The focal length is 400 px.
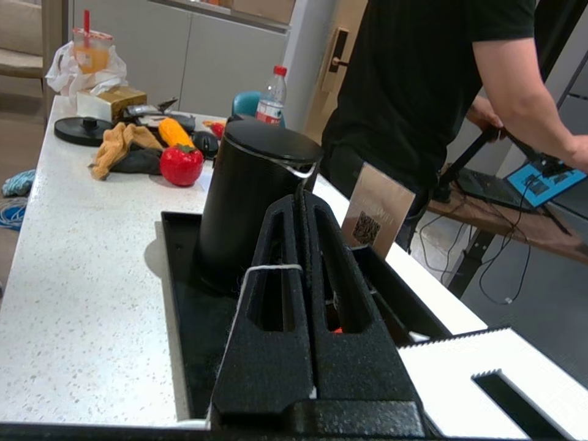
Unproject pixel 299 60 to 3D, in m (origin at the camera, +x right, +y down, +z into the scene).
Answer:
(0.027, -0.928, 2.309)

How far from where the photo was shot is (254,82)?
83.01 inches

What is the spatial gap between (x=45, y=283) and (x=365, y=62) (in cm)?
81.5

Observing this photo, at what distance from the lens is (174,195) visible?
0.669 meters

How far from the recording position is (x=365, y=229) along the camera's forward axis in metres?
0.545

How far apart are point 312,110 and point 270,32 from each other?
458mm

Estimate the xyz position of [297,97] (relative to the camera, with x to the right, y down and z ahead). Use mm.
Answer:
(20, -727, 2364)

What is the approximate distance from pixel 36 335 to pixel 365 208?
1.329 ft

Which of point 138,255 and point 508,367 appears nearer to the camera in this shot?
point 508,367

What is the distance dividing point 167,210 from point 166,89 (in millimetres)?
1545

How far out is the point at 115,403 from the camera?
302 mm

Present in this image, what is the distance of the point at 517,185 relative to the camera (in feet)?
4.545

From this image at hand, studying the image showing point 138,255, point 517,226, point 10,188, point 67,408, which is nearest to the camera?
point 67,408

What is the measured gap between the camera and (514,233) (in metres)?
1.105

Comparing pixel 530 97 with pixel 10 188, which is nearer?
pixel 530 97

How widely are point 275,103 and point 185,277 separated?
60.2cm

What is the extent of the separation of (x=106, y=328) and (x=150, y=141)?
0.468 metres

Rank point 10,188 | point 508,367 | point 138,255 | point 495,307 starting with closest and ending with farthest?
point 508,367, point 138,255, point 495,307, point 10,188

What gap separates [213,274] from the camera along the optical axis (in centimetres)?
46.0

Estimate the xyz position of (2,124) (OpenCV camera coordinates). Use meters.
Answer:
(-2.148, -0.708, 2.767)

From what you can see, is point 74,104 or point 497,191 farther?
point 497,191

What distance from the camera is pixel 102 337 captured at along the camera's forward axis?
14.16 inches

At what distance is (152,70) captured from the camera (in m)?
1.884
